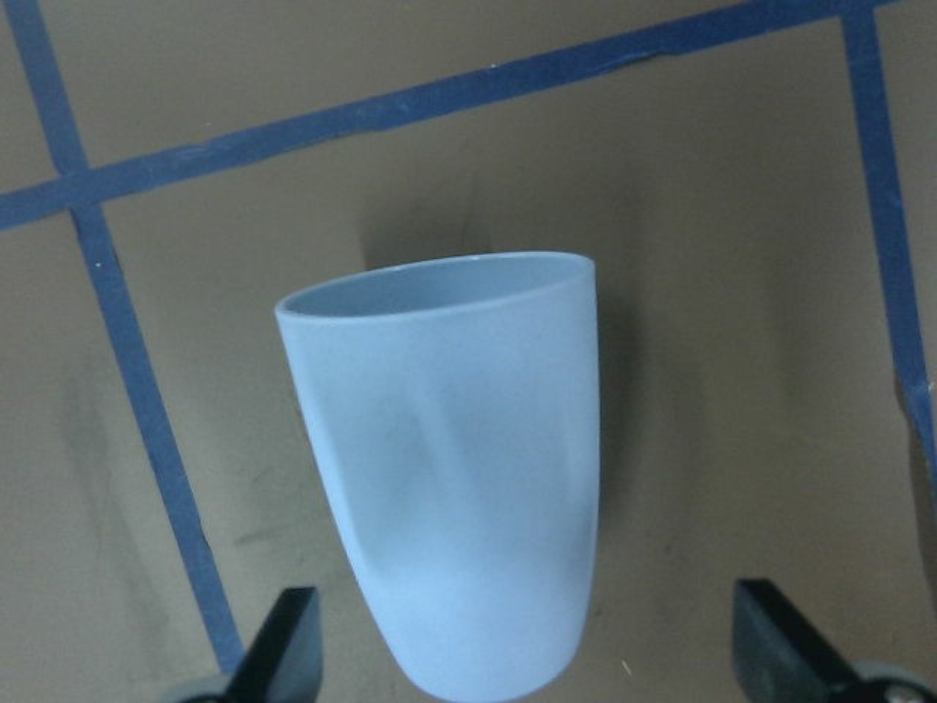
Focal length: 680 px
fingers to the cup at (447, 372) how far 6.1 cm
